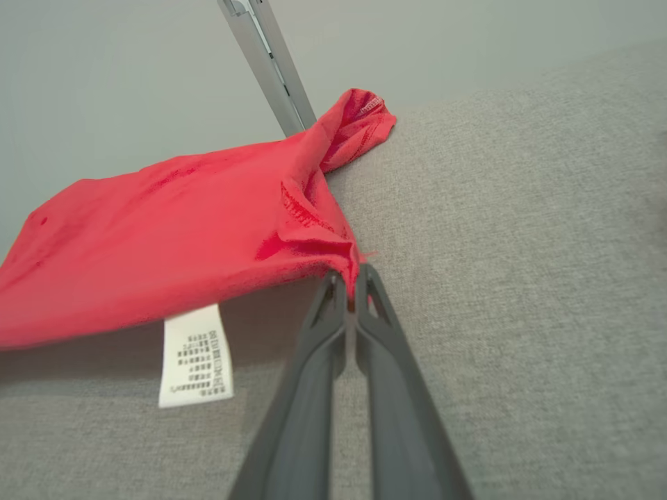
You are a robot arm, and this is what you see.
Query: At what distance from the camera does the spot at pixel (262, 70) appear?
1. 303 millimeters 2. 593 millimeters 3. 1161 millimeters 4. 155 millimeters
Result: 2
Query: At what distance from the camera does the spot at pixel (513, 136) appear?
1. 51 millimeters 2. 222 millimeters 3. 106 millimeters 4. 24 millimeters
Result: 2
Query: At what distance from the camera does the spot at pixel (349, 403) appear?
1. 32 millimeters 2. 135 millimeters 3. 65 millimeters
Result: 2
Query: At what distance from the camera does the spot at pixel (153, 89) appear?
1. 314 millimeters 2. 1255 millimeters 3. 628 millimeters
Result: 3
